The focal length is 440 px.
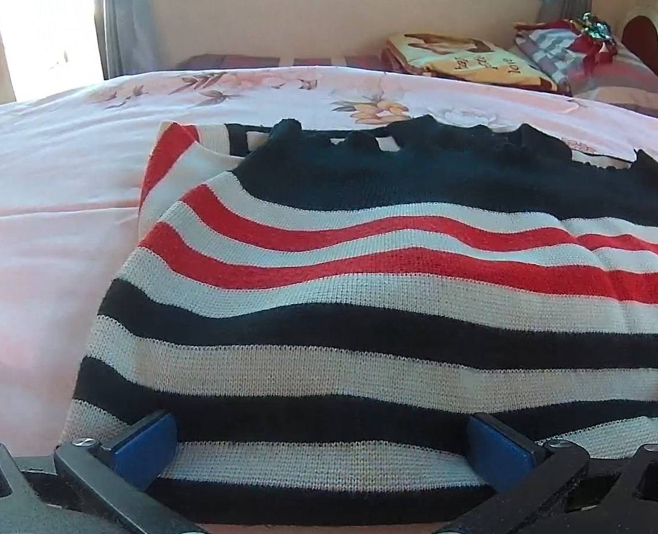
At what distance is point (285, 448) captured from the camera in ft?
0.408

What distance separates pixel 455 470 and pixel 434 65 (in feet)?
4.099

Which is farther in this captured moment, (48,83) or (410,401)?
(48,83)

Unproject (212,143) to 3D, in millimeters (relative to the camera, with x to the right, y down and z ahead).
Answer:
(-70, -76, 254)

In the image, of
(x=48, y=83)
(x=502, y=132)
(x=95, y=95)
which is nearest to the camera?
(x=502, y=132)

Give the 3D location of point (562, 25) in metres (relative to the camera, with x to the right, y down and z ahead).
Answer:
(0.869, -0.940, 1.303)

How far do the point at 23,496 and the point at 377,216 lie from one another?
0.180 metres

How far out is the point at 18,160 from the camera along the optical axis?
30.6 cm

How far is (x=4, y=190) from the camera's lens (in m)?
0.267

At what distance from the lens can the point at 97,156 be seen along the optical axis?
0.976 feet

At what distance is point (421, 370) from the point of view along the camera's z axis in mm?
140

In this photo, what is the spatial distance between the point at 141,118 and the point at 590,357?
1.232 feet

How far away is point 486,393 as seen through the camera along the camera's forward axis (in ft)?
0.455

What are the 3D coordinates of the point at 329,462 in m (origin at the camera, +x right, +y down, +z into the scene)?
(0.000, 0.058, 0.122)

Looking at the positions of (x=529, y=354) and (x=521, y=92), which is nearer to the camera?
(x=529, y=354)

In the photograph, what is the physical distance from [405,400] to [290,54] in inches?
69.45

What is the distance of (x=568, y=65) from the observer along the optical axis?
1.168m

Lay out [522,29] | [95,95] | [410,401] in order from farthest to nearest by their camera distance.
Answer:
[522,29], [95,95], [410,401]

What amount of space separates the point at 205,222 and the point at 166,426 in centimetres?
8.9

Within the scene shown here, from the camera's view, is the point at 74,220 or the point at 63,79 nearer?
the point at 74,220

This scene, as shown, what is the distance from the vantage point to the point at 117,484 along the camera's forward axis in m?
0.073

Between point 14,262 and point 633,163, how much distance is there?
1.540ft

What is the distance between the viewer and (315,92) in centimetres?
38.5
